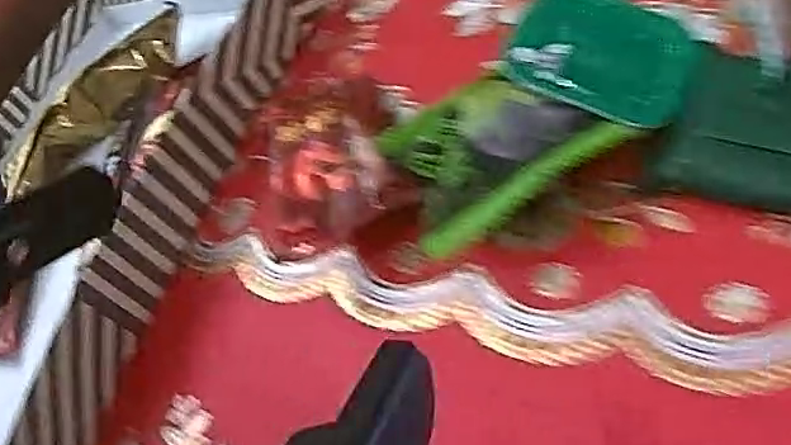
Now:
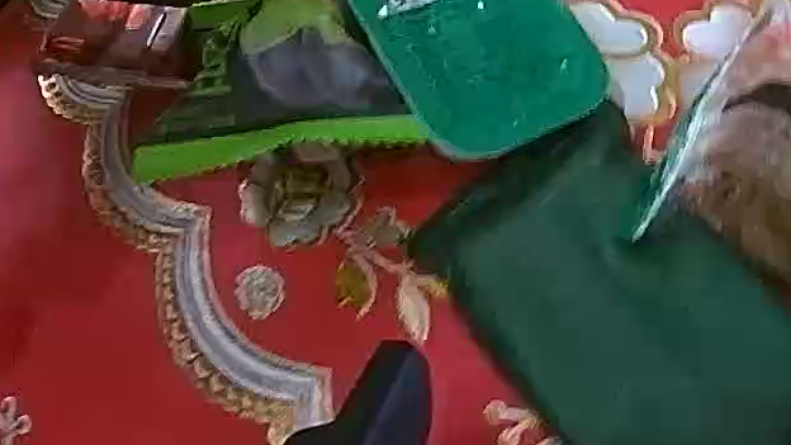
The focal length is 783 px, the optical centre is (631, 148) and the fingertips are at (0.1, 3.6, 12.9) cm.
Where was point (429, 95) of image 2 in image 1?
[605, 101]
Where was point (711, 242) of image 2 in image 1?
out of view
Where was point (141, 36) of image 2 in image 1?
[354, 189]
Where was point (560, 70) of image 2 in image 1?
[665, 41]
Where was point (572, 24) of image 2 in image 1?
[651, 16]
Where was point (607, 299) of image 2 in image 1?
[779, 125]
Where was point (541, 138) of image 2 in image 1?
[685, 82]
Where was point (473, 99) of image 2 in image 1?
[632, 87]
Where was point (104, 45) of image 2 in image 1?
[325, 214]
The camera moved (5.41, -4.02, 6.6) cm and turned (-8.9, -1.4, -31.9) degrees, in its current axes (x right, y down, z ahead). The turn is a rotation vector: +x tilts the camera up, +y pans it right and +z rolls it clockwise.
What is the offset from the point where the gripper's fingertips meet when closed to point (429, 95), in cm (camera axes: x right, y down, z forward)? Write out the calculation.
Same point in image 1: (605, 101)
Lens distortion: small
Corrected for the turn = (605, 101) rotated by (8.9, 1.4, 31.9) degrees = (686, -19)
Shift in x = 686 - 429 = 257 px
Pixels from centre = 686 - 631 = 55 px
Depth = (focal length * move right - pixels from centre * move ahead) / shift = (783 * 5.41 - 55 * 6.6) / 257 = (4236.03 - 363) / 257 = 3873.03 / 257 = 15.1 cm
Right of the camera = (x - centre x) * depth / focal length = (429 - 631) * 15.1 / 783 = -3.9 cm
Down from the camera = (y - centre y) * depth / focal length = (95 - 148) * 15.1 / 783 = -1.0 cm
From the fingertips = (right, down, depth) - fingertips = (-3.9, -1.0, 15.1) - (0.1, 3.6, 12.9) = (-4.0, -4.6, 2.2) cm
Would closing now pinch that exact spot? no
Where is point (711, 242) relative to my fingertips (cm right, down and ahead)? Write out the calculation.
Same point in image 1: out of view, so can't triangulate
Estimated depth ≈ 14.2 cm
Right of the camera = (x - centre x) * depth / focal length = (711 - 631) * 14.2 / 783 = 1.5 cm
Down from the camera = (y - centre y) * depth / focal length = (242 - 148) * 14.2 / 783 = 1.7 cm
From the fingertips = (right, down, depth) - fingertips = (1.5, 1.7, 14.2) - (0.1, 3.6, 12.9) = (1.4, -1.9, 1.3) cm
Would closing now pinch that exact spot? no
